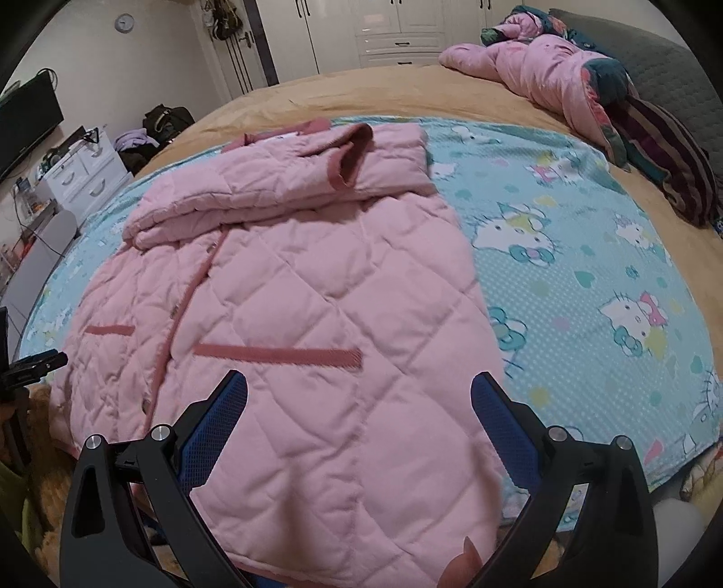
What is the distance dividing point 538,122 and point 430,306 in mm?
689

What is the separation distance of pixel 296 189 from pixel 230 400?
0.238 m

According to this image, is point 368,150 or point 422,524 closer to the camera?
point 422,524

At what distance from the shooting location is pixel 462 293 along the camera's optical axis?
0.631 ft

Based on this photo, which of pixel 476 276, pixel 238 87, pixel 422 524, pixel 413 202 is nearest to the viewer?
pixel 422 524

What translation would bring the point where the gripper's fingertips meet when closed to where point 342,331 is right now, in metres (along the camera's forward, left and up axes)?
(0.064, 0.012, 0.013)

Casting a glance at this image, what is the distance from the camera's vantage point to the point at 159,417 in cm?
17.3

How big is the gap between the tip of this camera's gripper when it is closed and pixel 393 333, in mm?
60

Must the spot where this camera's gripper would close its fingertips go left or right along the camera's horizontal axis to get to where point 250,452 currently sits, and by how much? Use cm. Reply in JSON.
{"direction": "left", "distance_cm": 7.0}

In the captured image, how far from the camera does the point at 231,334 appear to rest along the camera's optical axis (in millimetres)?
209

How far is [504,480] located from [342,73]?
1.756 metres

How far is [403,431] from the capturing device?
145 mm

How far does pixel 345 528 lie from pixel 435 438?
0.253ft

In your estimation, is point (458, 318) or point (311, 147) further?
point (311, 147)

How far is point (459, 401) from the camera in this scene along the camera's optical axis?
0.490 feet

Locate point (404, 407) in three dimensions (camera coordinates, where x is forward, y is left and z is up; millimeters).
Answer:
(154, -27, -64)

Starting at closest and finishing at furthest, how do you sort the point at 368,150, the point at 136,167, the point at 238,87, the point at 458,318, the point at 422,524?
the point at 422,524
the point at 458,318
the point at 368,150
the point at 136,167
the point at 238,87

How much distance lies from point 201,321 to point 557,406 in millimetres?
303

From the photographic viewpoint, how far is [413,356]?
0.171 meters

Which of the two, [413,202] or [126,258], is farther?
[126,258]

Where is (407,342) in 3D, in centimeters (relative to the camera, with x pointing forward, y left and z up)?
(17.7, -3.1, -2.9)

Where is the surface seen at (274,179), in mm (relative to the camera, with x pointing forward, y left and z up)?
(285, 96, 134)

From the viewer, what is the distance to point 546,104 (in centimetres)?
55.4

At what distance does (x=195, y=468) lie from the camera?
62mm

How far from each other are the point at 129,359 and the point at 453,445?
29.8 cm

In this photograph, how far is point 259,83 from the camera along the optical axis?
222.7cm

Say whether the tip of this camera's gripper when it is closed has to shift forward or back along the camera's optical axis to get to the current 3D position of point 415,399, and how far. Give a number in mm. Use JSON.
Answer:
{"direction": "forward", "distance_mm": 26}
